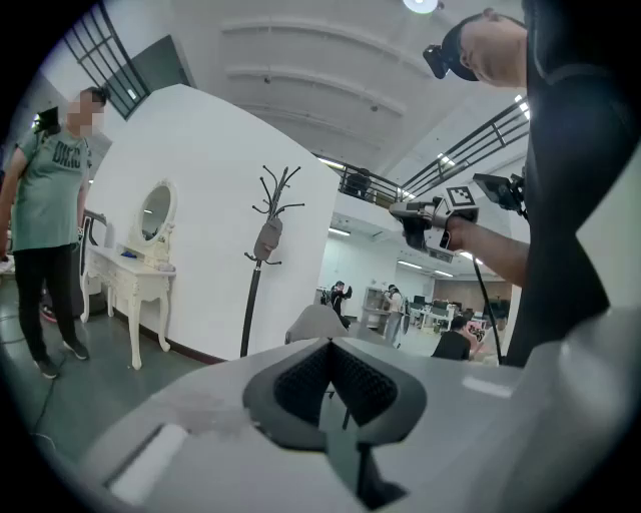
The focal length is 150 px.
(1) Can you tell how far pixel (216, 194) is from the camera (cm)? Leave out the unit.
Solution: 118.7
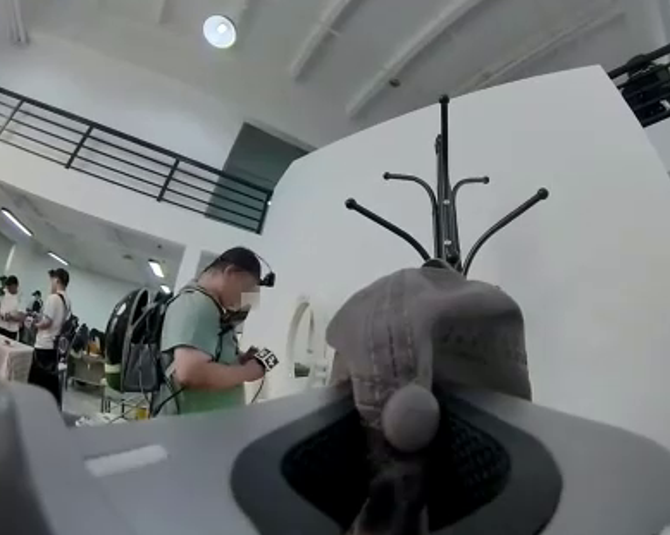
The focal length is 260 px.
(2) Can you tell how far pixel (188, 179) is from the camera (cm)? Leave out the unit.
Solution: 395.8
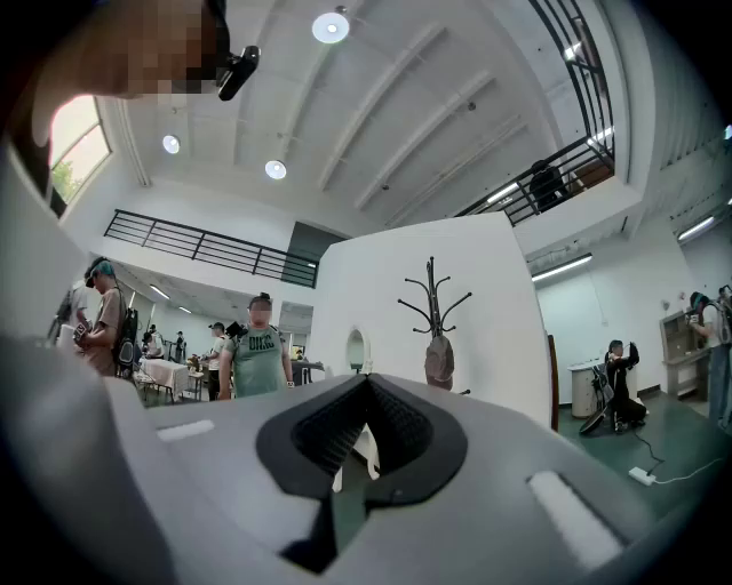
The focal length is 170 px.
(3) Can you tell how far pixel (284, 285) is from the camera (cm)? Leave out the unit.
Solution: 419.3
